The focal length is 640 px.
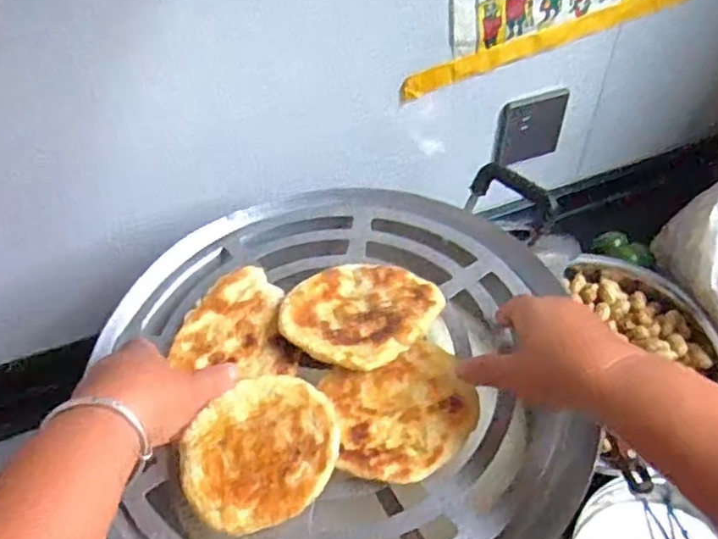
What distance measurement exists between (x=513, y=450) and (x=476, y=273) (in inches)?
6.30

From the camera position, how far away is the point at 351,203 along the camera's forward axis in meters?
0.588

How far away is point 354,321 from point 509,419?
133mm

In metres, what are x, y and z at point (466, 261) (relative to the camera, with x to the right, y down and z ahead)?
(0.092, -0.007, 0.544)

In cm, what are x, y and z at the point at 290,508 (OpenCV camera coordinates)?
(-4.2, 14.9, 39.5)

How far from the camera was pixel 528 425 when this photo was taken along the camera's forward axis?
446mm

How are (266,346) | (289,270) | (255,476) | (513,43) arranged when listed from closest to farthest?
(255,476) < (266,346) < (289,270) < (513,43)

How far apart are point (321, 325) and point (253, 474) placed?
120 millimetres

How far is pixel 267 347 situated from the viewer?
0.485 meters

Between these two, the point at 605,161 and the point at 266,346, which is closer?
the point at 266,346

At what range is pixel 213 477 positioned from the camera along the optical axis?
1.343 ft

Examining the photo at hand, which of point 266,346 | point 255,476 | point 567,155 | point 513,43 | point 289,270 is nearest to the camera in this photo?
point 255,476

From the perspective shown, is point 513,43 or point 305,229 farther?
point 513,43

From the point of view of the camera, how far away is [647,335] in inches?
24.92

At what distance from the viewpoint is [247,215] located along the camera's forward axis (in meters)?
0.583

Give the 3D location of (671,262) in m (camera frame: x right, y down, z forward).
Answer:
(0.352, -0.008, 0.708)

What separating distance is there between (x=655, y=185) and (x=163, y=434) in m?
0.814

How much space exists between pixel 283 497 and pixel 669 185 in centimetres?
77.0

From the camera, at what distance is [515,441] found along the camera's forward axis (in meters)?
0.437

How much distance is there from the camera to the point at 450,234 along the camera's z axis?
57.0cm

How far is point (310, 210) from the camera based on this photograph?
0.591 m

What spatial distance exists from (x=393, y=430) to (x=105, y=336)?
0.781 feet

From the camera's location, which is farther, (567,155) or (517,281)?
(567,155)
